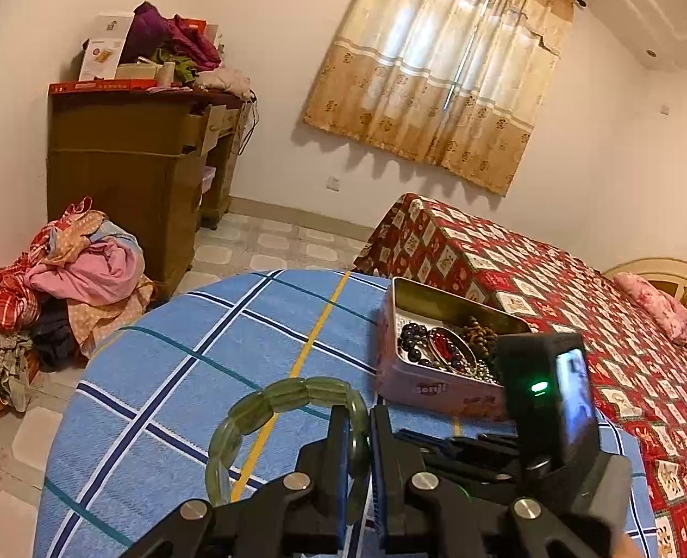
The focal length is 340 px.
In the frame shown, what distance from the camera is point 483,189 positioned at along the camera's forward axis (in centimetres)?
225.4

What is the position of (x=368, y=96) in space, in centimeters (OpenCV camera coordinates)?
(14.3, -114.7, 186.1)

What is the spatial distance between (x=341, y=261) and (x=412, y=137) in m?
0.938

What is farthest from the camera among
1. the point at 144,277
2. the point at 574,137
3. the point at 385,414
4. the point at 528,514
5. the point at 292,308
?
the point at 574,137

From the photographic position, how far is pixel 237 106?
1421 millimetres

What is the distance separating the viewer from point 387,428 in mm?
96

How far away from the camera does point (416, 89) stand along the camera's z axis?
6.052 feet

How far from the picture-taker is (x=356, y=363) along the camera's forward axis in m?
0.312

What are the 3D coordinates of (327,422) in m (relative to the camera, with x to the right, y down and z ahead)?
(-0.013, 0.111, 0.242)

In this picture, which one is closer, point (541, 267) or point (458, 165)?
point (541, 267)

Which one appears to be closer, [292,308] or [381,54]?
[292,308]

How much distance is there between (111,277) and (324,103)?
158.6cm

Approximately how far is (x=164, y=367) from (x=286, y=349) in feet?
0.368

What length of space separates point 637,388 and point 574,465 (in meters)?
0.670

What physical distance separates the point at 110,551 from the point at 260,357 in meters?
0.201

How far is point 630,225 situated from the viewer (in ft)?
6.153

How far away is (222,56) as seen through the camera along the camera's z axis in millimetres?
1637

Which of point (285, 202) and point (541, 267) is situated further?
point (285, 202)

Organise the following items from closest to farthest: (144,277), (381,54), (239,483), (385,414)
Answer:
(385,414)
(239,483)
(144,277)
(381,54)

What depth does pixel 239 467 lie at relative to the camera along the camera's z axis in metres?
0.184

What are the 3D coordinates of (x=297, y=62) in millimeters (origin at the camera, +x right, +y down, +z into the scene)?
(-291, -1364, 1752)

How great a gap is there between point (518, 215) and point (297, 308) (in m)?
2.498

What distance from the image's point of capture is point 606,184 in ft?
7.142
